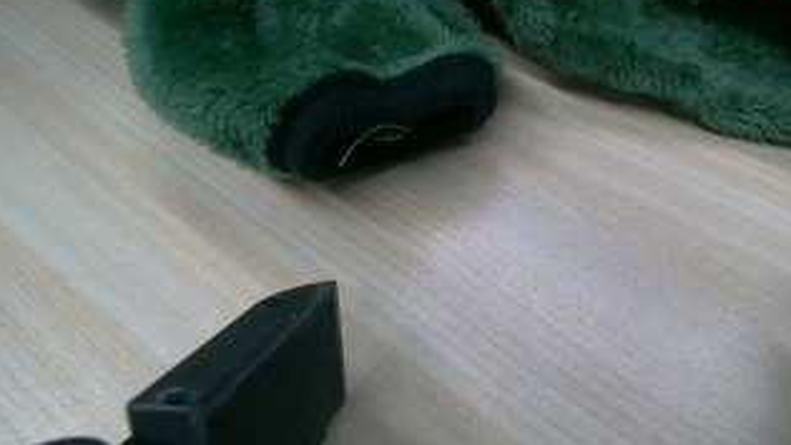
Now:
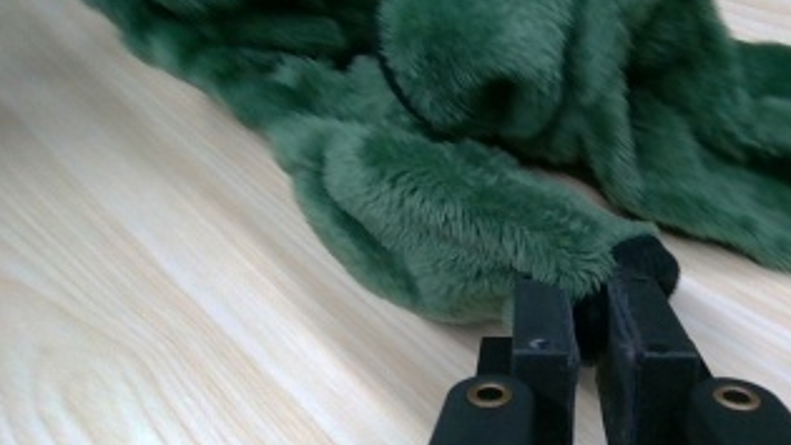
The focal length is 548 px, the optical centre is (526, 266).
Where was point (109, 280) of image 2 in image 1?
out of view
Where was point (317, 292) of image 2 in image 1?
[160, 188]
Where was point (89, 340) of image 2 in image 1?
out of view
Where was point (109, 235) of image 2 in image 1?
out of view
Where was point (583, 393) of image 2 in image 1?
hidden
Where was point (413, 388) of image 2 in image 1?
hidden
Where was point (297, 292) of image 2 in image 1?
[133, 189]
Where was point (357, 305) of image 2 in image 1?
[213, 200]
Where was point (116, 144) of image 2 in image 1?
out of view
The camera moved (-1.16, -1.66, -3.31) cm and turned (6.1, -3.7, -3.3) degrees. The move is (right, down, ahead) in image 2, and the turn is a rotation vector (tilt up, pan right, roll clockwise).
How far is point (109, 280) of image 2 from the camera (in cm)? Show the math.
Match in image 1: out of view, so can't triangulate
Depth by eye ≈ 16.6 cm
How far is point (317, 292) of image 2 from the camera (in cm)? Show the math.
Match in image 1: (160, 188)
Lens distortion: small
Corrected for the turn = (160, 188) rotated by (-6.1, 3.7, 3.3) degrees = (216, 230)
Disparity in x = 216 − 317 = -101 px
Pixels from centre = 216 − 526 = -310 px
Depth = (focal length × move right − pixels from centre × move ahead) ÷ disparity = (548 × (-1.16) − (-310) × (-3.31)) ÷ (-101) = (-635.68 − 1026.1) ÷ (-101) = -1661.78 ÷ (-101) = 16.5 cm
